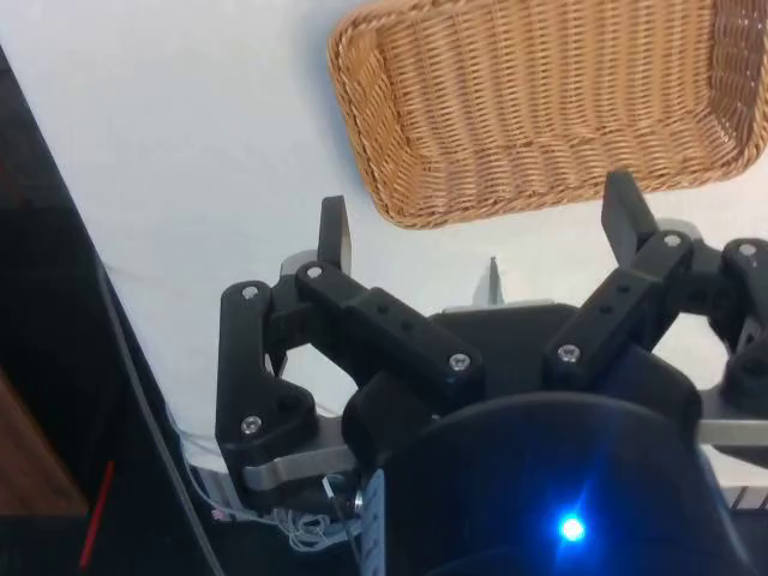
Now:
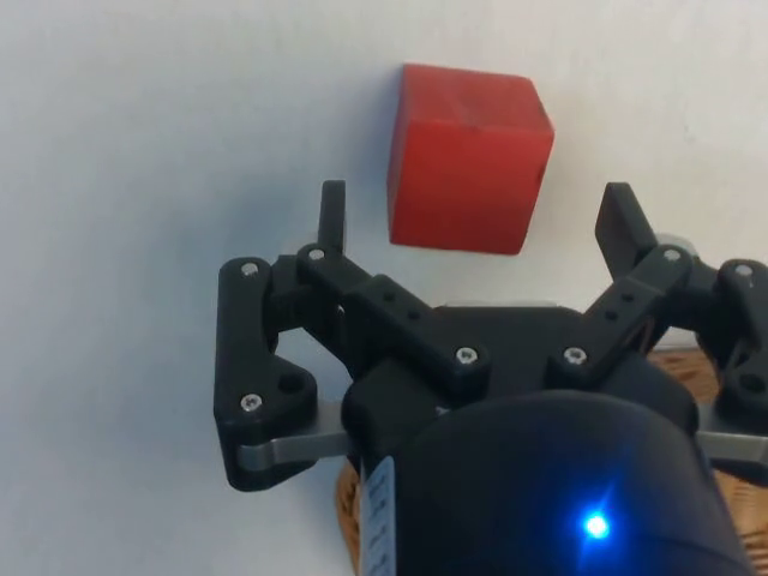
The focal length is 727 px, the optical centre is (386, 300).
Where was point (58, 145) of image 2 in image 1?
out of view
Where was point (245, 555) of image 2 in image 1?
[281, 182]
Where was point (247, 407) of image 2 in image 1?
moved
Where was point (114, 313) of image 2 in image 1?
out of view
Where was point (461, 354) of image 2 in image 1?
moved
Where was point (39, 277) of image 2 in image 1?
out of view
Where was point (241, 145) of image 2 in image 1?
out of view
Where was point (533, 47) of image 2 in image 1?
out of view
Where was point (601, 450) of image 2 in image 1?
on the gripper
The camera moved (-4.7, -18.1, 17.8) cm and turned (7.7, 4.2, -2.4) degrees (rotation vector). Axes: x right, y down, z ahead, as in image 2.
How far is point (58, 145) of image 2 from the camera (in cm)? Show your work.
In image 1: out of view, so can't triangulate
Depth by eye ~ 28.8 cm
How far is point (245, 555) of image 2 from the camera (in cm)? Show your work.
In image 1: (281, 182)
Lens distortion: small
With the camera's turn undone = (281, 182) rotated by (-7.7, -4.2, 2.4) degrees = (231, 274)
Shift in y = 274 - 555 = -281 px
Pixels from centre = 274 - 300 = -26 px
Depth = (focal length * move down - pixels from centre * move ahead) / shift = (727 * (-18.1) - (-26) * 17.8) / (-281) = (-13158.7 - (-462.8)) / (-281) = -12695.9 / (-281) = 45.2 cm
